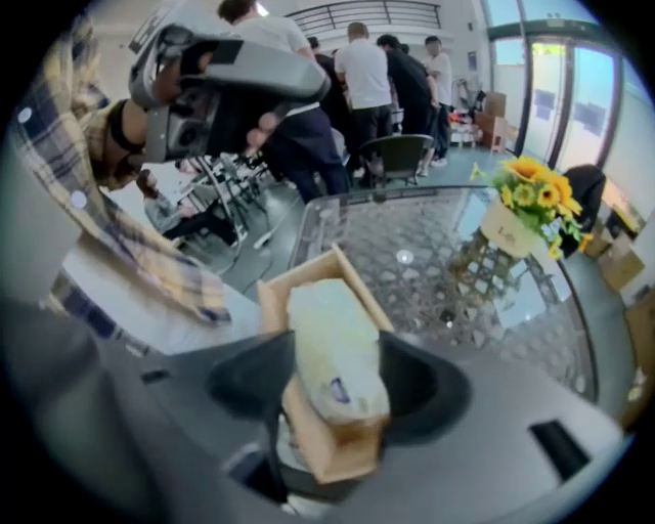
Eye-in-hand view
In the comparison between the point at (464, 171) and the unheld holder at (268, 298), the closer to the camera is the unheld holder at (268, 298).
Of the point at (252, 221) and the point at (411, 171), the one with the larger depth is the point at (252, 221).
The distance between the camera and the point at (355, 205) comes out to four hundred two millimetres.
When the point at (377, 275) and the point at (276, 204) are compared by camera distance, the farther is the point at (276, 204).
The camera sees the point at (404, 293) at a depth of two hundred thirty-nine millimetres.
The distance separating the point at (276, 204) and the unheld holder at (268, 298) is roughly two thousand two hundred thirty-six millimetres.
